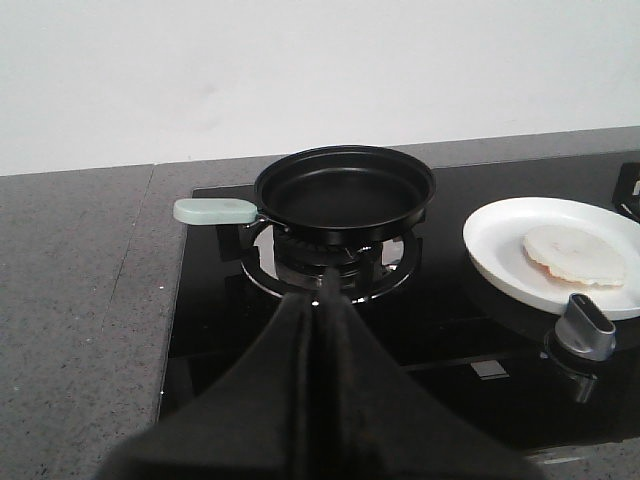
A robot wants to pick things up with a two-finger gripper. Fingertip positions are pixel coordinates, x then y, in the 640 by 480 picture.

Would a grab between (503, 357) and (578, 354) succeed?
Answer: No

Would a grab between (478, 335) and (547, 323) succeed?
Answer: No

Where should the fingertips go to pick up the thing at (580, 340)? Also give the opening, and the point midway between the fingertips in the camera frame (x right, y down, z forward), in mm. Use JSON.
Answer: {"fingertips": [[535, 314], [633, 377]], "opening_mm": 79, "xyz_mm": [197, 95, 374]}

